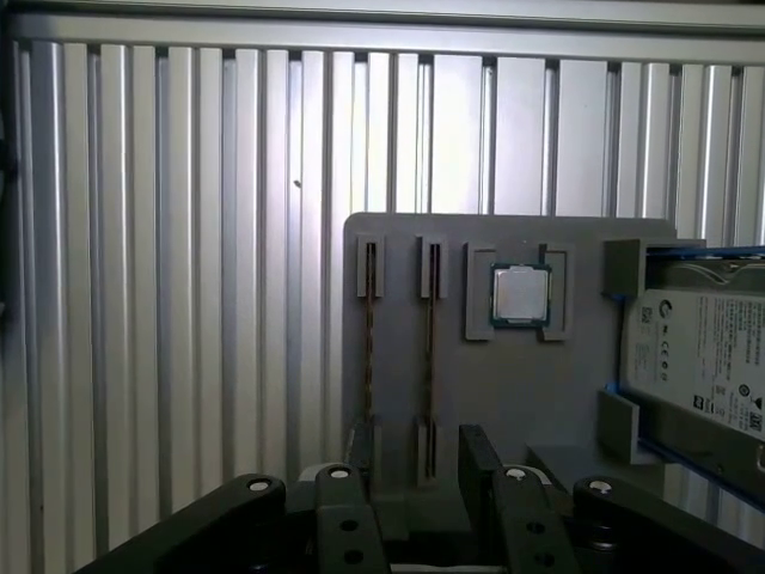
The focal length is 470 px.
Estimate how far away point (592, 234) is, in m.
0.287
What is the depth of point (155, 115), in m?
0.281
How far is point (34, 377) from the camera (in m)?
0.288
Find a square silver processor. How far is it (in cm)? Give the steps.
Location: (521, 298)
Edges: (520, 266), (520, 322)
Apparent size = 322 - 266 = 56 px
Real size ≈ 3.3 cm
Depth = focal length × real size / apparent size = 470 × 3.3 / 56 = 27.7 cm
